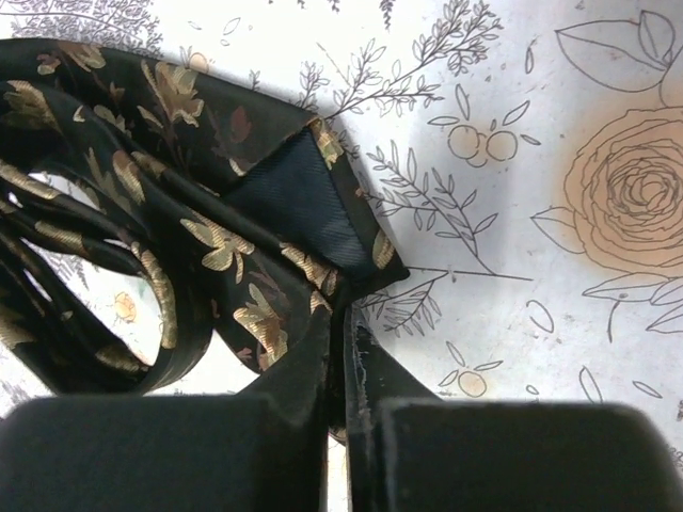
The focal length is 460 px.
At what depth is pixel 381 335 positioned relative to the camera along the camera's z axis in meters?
0.164

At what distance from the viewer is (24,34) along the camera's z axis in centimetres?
22.4

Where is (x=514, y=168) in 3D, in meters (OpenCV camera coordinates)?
(0.047, -0.024, 0.125)

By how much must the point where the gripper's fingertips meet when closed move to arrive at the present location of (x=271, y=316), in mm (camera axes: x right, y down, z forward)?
(-24, 1, 12)

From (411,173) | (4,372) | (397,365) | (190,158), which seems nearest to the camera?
(397,365)

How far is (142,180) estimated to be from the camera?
16.7 centimetres

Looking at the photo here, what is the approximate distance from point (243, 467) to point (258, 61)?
153mm

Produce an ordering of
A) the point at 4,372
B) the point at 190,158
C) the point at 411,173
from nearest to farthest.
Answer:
the point at 411,173 → the point at 190,158 → the point at 4,372

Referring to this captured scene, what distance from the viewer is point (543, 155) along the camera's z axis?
0.121 metres

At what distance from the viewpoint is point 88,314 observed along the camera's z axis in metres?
0.191

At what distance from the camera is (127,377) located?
0.610ft

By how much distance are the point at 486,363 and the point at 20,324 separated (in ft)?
0.540

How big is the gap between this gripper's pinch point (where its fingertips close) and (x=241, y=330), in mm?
46

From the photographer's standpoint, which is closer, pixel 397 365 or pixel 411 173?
pixel 397 365

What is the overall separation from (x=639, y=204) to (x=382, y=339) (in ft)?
0.292

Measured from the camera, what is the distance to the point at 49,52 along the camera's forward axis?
7.25 inches

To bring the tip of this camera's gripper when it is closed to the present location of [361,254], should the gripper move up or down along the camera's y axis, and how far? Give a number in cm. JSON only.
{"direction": "up", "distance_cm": 2.1}

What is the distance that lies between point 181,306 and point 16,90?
0.107 meters

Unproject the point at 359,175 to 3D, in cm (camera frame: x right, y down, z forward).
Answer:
(0.6, -2.6, 15.0)

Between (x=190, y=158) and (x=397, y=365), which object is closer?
(x=397, y=365)

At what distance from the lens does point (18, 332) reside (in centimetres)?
16.6

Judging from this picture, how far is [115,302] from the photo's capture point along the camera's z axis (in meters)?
0.250

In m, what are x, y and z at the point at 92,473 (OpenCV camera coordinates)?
(-0.017, 0.014, 0.030)

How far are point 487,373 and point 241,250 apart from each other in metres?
0.090

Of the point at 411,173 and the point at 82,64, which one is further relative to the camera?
the point at 82,64

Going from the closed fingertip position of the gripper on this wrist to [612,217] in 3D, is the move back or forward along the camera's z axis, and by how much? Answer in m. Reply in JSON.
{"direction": "back", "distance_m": 0.033}
